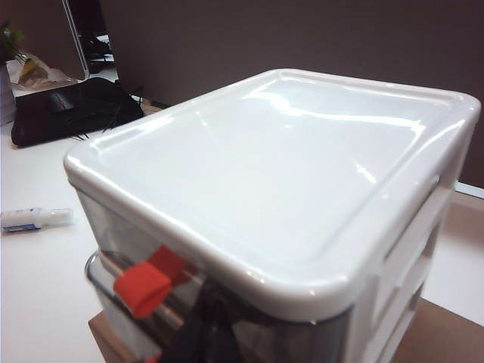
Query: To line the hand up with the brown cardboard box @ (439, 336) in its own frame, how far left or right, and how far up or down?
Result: right by 138 mm and down by 130 mm
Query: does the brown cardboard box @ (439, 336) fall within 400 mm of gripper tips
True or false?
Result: true
